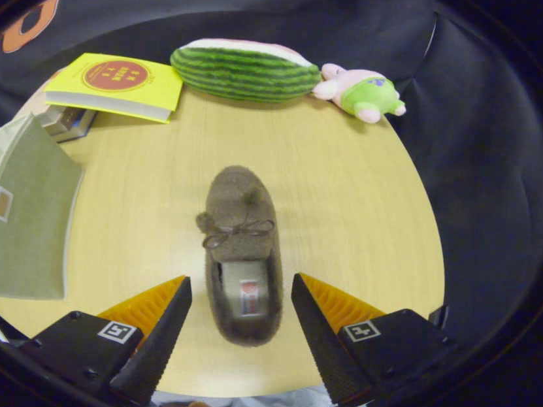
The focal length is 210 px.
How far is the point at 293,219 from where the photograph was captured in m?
0.293

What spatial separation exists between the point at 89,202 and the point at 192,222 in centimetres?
18.6

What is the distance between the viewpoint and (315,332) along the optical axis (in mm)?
92

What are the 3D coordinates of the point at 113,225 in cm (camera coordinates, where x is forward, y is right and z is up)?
(23.6, -22.2, -4.0)

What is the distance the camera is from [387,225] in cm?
32.5

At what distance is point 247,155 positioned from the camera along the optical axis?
0.328 meters

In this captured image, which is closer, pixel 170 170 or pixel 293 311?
pixel 293 311

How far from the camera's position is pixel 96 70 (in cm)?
20.7

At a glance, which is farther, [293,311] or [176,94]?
[176,94]

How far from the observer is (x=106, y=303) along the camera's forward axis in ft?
0.616

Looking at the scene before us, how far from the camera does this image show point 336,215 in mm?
310

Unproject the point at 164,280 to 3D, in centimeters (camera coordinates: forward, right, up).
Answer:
(21.9, -12.7, -11.2)

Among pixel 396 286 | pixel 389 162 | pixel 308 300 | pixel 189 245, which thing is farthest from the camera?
pixel 389 162

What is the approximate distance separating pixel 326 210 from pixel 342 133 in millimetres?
210

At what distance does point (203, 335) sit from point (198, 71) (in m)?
0.470

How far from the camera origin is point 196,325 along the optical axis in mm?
202

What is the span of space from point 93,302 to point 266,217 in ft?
0.932

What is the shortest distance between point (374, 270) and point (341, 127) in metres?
0.327

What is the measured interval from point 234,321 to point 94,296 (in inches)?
8.46

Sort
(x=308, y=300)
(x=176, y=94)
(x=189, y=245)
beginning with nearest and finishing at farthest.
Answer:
(x=308, y=300)
(x=189, y=245)
(x=176, y=94)

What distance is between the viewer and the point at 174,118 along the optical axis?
0.340 meters

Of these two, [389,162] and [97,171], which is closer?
[97,171]

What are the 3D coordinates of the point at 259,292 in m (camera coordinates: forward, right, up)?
(0.178, -0.008, -0.094)
